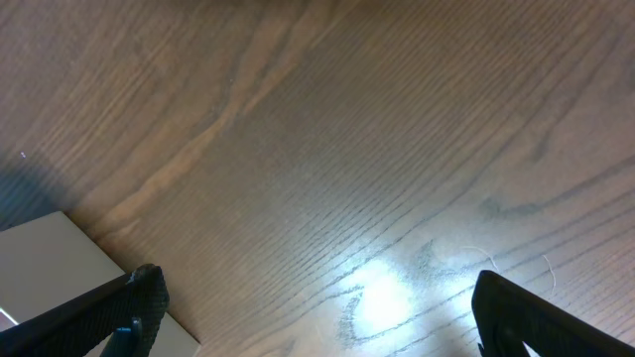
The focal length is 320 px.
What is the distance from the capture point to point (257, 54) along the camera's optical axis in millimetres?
252

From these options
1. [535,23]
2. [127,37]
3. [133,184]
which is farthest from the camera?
[133,184]

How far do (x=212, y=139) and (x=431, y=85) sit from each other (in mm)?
180

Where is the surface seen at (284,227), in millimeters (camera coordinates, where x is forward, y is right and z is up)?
(281, -26, -44)

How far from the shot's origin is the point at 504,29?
0.229 m

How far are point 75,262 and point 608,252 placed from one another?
0.445 m

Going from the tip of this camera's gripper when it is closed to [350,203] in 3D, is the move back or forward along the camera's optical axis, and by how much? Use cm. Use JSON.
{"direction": "forward", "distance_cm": 17.5}

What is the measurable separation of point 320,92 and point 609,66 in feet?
0.677

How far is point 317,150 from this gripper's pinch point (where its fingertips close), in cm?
17.8

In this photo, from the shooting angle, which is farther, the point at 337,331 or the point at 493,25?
the point at 337,331

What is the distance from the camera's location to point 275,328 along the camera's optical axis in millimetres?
305

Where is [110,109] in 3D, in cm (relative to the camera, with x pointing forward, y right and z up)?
(27.6, -17.6, 5.8)

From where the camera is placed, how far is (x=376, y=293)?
28.5 centimetres

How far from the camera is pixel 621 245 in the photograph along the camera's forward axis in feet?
0.826

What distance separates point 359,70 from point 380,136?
0.053 metres

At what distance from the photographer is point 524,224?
0.843ft

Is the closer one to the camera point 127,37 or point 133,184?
point 127,37

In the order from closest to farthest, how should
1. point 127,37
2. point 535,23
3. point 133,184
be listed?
point 535,23, point 127,37, point 133,184

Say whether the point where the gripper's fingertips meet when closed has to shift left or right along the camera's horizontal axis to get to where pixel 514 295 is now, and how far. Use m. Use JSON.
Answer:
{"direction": "right", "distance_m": 0.046}

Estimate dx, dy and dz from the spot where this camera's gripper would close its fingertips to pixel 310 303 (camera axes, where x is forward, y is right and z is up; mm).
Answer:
(200, -4, -82)

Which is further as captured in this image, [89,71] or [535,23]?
[89,71]

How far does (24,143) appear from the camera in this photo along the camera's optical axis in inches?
11.53

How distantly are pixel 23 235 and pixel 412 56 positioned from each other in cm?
34.2

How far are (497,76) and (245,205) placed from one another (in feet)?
0.734

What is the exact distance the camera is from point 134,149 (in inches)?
11.09

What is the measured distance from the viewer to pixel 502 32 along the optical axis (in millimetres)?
229

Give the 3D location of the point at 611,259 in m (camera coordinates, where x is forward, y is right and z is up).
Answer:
(0.255, 0.238, -0.066)
